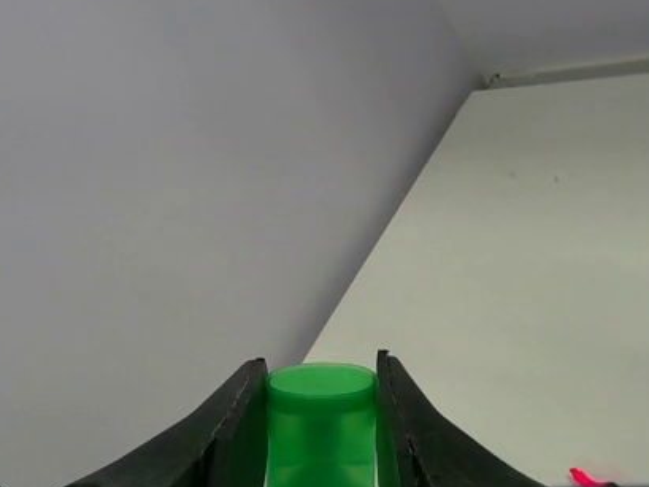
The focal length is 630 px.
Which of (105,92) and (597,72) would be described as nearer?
(105,92)

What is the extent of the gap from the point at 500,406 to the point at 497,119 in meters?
0.359

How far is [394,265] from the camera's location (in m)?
0.661

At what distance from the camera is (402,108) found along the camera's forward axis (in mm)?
735

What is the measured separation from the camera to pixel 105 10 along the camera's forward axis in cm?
52.8

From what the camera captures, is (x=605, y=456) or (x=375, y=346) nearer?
(x=605, y=456)

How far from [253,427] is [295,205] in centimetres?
55.1

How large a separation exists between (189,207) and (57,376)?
0.616 ft

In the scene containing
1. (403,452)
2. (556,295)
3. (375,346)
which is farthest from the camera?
(375,346)

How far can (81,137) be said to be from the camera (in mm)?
525

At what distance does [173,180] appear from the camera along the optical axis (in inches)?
22.72

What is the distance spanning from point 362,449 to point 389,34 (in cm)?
63.7

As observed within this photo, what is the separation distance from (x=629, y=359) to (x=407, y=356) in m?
0.197

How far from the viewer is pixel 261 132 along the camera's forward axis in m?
0.626

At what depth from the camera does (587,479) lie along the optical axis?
1.279 ft

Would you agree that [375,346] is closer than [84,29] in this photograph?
No

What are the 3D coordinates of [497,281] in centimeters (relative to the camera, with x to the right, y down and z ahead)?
(15.6, 3.5, 56.0)

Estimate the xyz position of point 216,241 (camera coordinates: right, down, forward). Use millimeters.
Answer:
(-103, -1, 609)

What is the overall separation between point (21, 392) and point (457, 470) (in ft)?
1.701

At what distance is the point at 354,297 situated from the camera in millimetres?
668

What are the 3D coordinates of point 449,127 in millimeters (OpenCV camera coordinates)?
(150, -137, 756)

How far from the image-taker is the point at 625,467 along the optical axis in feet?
1.274

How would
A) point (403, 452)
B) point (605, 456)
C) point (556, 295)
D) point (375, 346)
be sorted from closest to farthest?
point (403, 452), point (605, 456), point (556, 295), point (375, 346)
